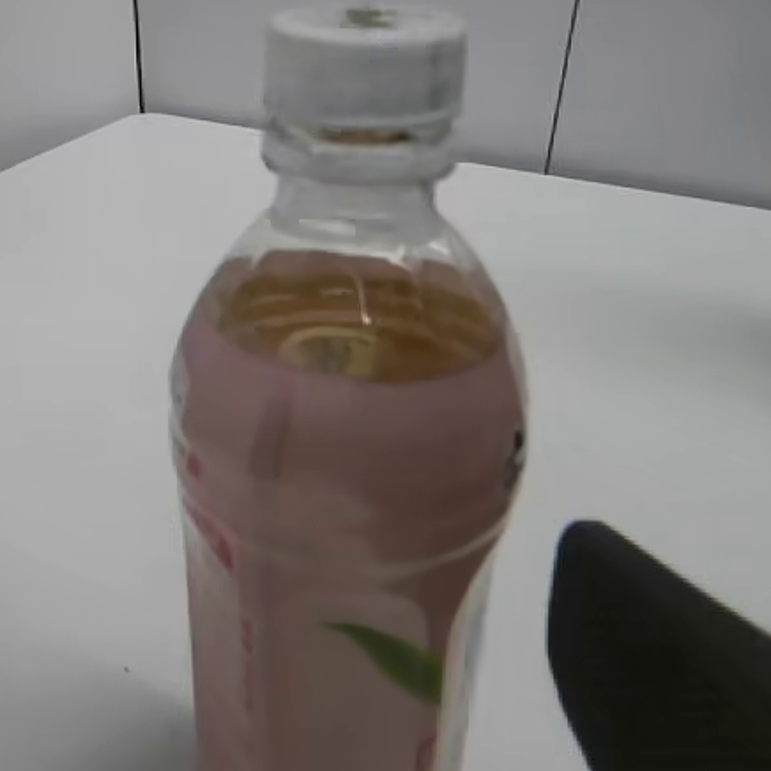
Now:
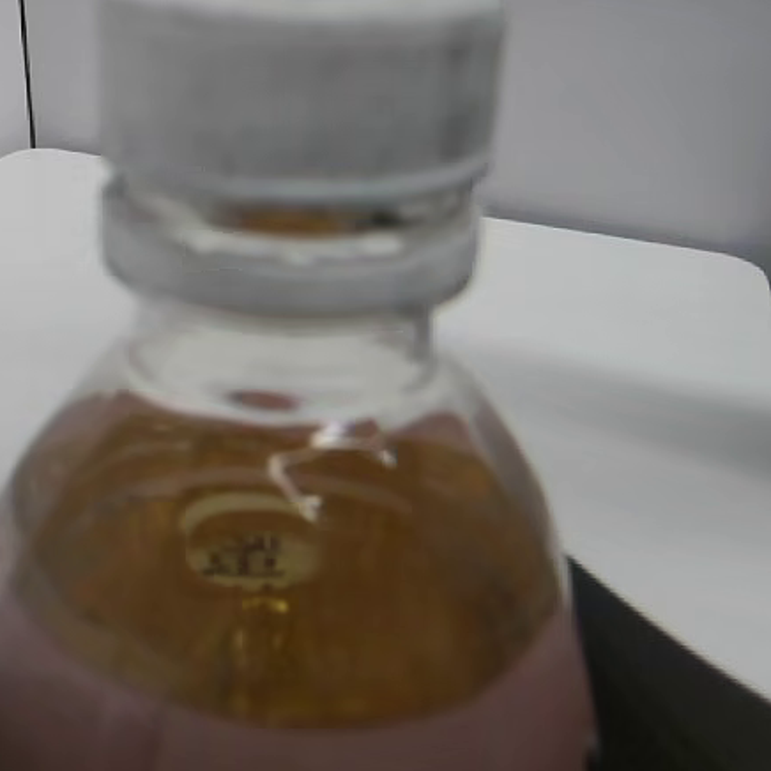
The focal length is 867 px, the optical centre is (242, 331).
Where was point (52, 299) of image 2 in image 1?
[167, 245]
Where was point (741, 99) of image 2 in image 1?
out of view
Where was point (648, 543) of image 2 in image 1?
[680, 453]
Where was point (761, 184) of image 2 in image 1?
out of view
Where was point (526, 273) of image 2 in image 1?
[599, 228]
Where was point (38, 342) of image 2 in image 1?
[157, 279]
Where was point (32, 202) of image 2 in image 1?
[147, 162]
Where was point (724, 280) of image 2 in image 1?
out of view
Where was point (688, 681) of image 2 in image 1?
on the gripper
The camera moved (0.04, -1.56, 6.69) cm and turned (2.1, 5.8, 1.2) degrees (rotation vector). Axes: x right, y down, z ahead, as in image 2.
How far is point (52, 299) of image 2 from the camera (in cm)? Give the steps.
Same point in image 1: (167, 245)
Lens distortion: small
With the camera's turn undone = (167, 245) rotated by (-2.1, -5.8, -1.2) degrees = (76, 279)
Parallax in x = 76 - 52 = 24 px
Pixels from centre = 76 - 242 = -166 px
Depth = (focal length × move right - pixels from centre × move ahead) / parallax = (867 × 0.04 - (-166) × 6.69) / 24 = (34.68 - (-1110.54)) / 24 = 1145.22 / 24 = 47.7 cm
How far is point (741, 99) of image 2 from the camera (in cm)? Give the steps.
Same point in image 1: out of view, so can't triangulate
Estimated depth ≈ 55.8 cm
